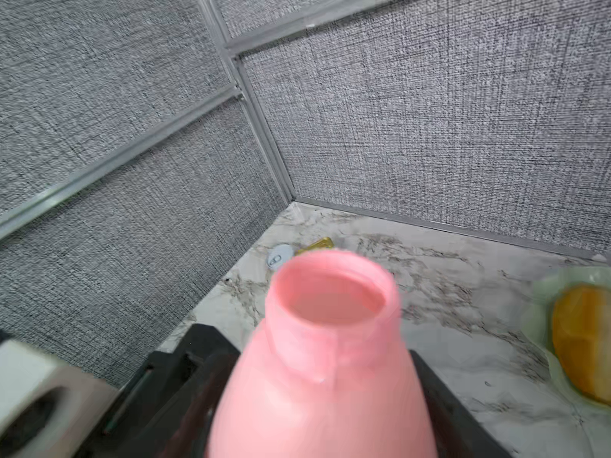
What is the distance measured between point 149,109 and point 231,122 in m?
0.22

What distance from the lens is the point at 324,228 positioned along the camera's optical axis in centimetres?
77.1

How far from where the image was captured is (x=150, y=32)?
59.4 centimetres

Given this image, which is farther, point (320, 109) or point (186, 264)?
point (186, 264)

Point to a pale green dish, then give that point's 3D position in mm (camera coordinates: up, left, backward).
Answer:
(554, 285), at (-84, -396, -391)

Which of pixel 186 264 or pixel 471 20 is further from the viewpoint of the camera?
pixel 186 264

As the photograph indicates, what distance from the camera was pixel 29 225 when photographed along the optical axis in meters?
0.52

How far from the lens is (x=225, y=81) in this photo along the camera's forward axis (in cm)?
73.8

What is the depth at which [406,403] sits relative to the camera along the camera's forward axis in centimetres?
7.2

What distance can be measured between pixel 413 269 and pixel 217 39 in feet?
2.46

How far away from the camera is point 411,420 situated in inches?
2.78

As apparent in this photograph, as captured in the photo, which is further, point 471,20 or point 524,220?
point 524,220

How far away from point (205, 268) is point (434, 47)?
2.516 feet

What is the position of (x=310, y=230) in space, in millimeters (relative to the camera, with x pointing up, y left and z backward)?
(-4, -17, -791)

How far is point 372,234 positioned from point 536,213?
346 mm

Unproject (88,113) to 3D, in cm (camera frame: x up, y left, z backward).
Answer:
(22.5, 44.8, -54.6)

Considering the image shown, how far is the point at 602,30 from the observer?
29.6 cm

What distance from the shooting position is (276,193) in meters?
0.96
